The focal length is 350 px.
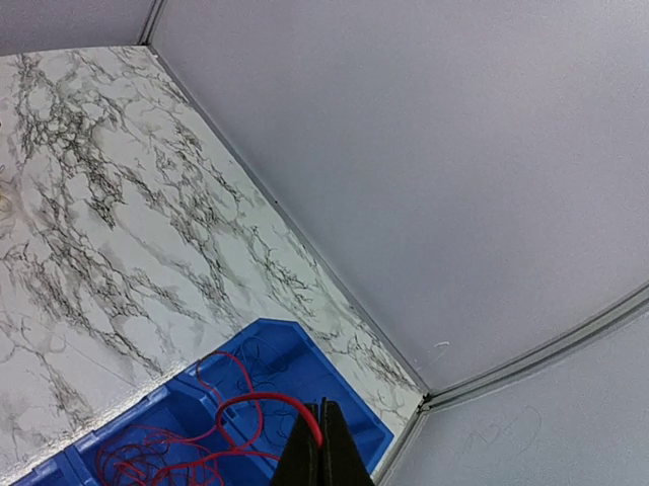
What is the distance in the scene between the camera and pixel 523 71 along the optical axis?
400 mm

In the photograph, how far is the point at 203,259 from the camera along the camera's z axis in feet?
1.75

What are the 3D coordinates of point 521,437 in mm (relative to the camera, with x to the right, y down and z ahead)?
(294, 283, 385)

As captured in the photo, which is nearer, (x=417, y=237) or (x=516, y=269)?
(x=516, y=269)

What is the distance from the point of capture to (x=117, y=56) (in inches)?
27.48

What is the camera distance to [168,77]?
761 millimetres

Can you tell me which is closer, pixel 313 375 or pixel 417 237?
pixel 313 375

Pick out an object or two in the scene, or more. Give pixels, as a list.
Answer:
- single blue plastic three-compartment bin (357, 433)

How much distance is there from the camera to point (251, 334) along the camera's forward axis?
1.455 ft

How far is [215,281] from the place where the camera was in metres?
0.52

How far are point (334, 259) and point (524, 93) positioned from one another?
462 millimetres

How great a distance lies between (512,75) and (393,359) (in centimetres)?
54.0

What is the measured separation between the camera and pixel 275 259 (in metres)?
0.62

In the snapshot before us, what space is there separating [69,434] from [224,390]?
0.21 m

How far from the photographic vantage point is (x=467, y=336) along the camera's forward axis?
58.3 cm

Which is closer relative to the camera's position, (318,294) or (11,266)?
(11,266)

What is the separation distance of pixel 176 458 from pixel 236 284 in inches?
11.16

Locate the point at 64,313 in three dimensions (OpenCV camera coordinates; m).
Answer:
(-0.319, 0.093, 0.357)
